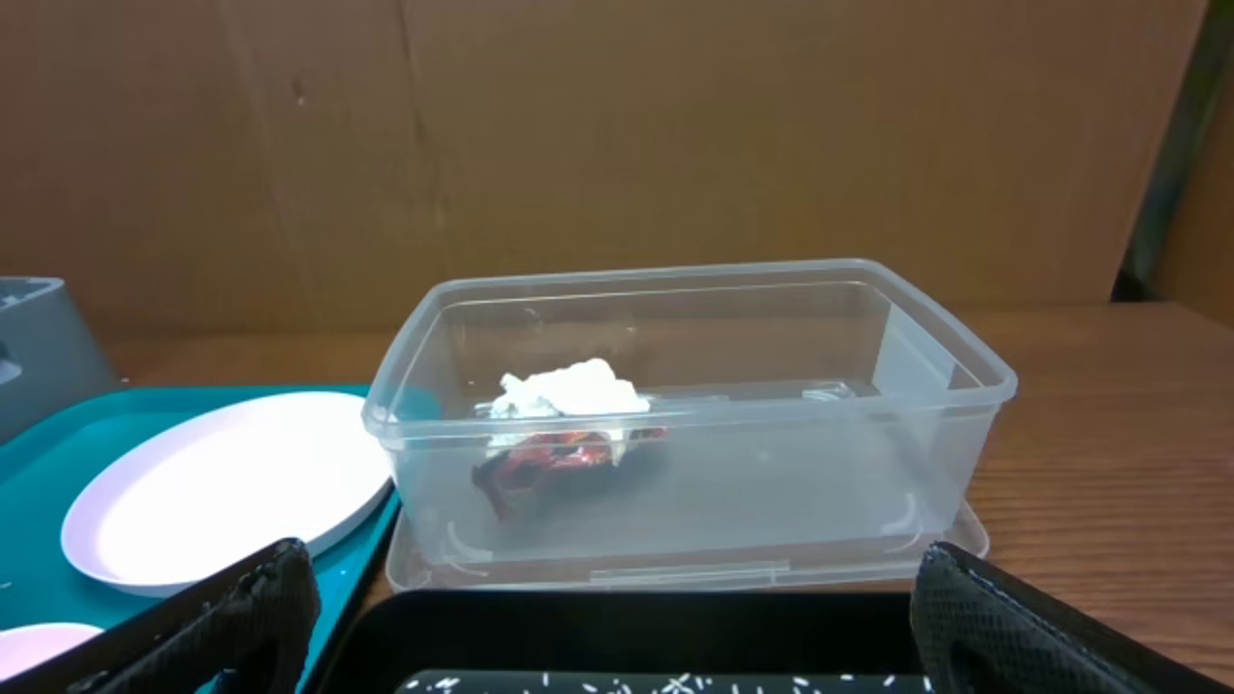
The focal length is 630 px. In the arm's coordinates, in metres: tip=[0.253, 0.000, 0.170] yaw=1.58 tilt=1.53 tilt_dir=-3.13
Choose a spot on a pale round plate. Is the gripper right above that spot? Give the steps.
Pale round plate: pixel (267, 473)
Where the gripper would land: below the picture
Offset right in the picture ≈ -0.237 m
Offset up in the picture ≈ 0.256 m
Picture right, in the arm's axes = (cos(yaw), sin(yaw)) = (cos(1.58), sin(1.58)) = (-0.009, 1.000)
Picture up, in the arm's axes = (-sin(yaw), cos(yaw)) = (-1.000, -0.009)
Move = offset right * picture right + offset up * picture up = -0.237 * (-0.009, 1.000) + 0.256 * (-1.000, -0.009) = (-0.254, -0.239) m
Target = tip + move = (0.253, 0.000) + (-0.254, -0.239) = (-0.001, -0.239) m
Distance to move = sqrt((-0.254)^2 + (-0.239)^2) = 0.349 m
Lined up (within 0.02 m)? 0.349 >= 0.02, so no
